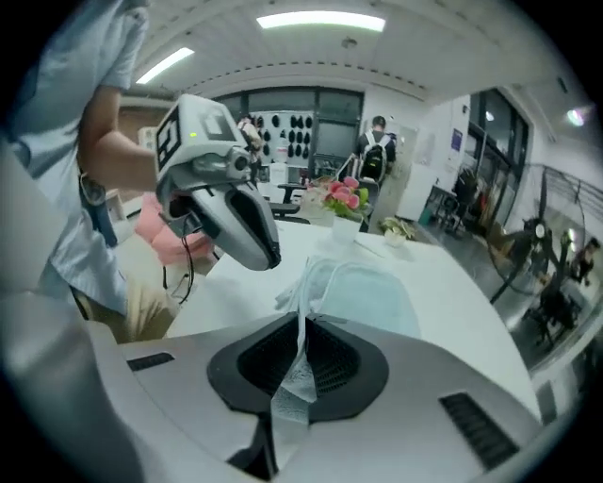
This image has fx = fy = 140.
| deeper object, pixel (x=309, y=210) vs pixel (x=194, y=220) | pixel (x=309, y=210) |
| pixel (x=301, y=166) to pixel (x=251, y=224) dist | 323 cm |
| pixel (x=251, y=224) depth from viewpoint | 17 cm |
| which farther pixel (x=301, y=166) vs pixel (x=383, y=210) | pixel (x=301, y=166) |
